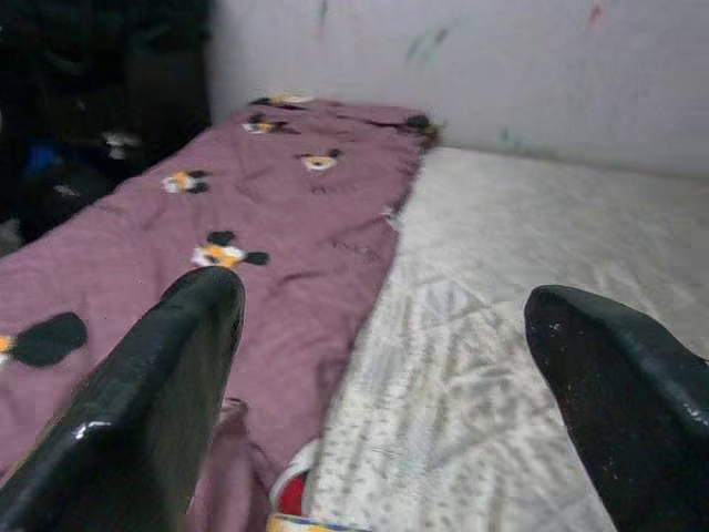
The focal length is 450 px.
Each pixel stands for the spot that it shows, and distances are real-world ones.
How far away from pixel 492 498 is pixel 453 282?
38.3 centimetres

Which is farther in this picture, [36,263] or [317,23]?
[317,23]

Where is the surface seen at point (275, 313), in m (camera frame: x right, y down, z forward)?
(-0.117, 0.067, 0.646)

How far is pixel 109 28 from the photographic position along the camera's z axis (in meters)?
1.055

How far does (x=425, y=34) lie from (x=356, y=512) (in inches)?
48.63

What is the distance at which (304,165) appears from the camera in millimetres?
1102

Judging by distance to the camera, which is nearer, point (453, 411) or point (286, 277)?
point (453, 411)

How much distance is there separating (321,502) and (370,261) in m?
0.421

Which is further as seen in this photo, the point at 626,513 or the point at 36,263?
the point at 36,263

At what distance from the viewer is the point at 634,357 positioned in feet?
0.218

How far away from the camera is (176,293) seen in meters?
0.086

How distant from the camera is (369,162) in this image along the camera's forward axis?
3.710 feet

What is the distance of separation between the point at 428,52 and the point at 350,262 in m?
0.825

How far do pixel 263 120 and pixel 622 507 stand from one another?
1.373 m

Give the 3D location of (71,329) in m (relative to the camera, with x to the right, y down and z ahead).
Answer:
(-0.381, 0.085, 0.601)

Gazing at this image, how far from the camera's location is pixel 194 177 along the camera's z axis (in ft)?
3.379

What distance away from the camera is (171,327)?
0.072 m

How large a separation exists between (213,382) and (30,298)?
724 mm

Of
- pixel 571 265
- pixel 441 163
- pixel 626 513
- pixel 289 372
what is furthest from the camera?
pixel 441 163

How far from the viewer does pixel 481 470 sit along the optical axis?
0.484 metres

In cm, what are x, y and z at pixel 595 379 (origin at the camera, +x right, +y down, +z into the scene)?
(4.0, 1.9, 7.6)

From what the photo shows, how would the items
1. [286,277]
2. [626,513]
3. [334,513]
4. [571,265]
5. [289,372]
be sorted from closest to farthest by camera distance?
1. [626,513]
2. [334,513]
3. [289,372]
4. [286,277]
5. [571,265]

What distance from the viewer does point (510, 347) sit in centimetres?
64.8
